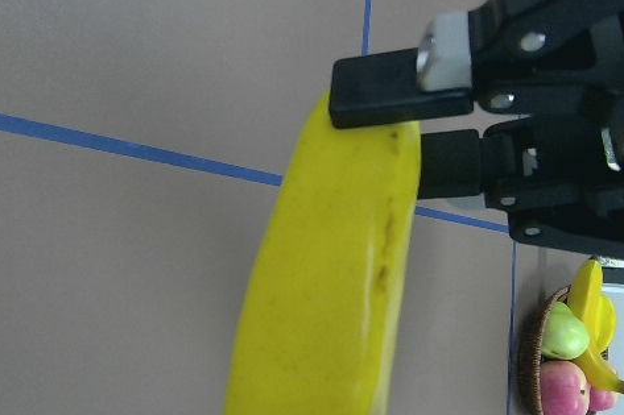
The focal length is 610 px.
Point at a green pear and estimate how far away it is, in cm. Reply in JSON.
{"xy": [565, 336], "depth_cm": 87.2}
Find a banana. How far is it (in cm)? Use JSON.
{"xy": [313, 356], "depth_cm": 14.9}
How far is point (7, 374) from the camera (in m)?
0.368
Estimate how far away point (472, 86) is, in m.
0.154
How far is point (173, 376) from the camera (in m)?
0.455
